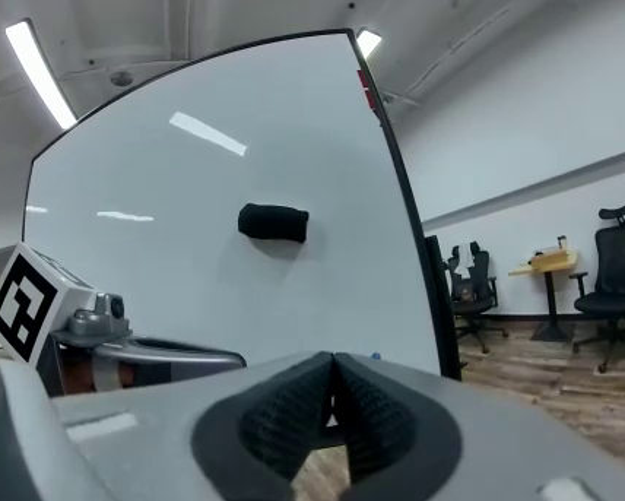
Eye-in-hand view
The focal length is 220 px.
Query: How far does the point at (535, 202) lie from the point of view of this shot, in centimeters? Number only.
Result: 155.4
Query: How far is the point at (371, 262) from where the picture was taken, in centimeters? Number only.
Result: 38.7
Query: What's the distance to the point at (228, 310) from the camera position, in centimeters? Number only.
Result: 39.1
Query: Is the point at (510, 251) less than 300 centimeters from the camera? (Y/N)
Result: Y
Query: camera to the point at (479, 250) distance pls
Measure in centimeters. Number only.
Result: 224.4
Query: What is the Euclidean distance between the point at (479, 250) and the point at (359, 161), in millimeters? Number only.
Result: 2675
